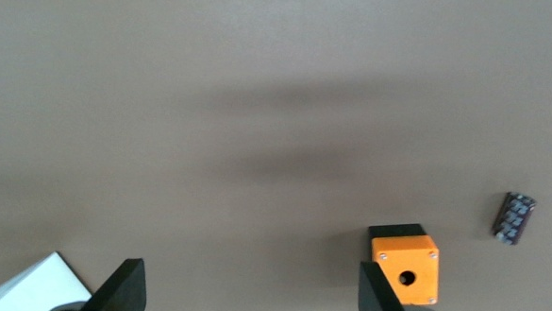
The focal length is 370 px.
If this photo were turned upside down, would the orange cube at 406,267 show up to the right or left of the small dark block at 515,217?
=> right
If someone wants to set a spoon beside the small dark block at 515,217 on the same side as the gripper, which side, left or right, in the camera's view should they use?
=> left
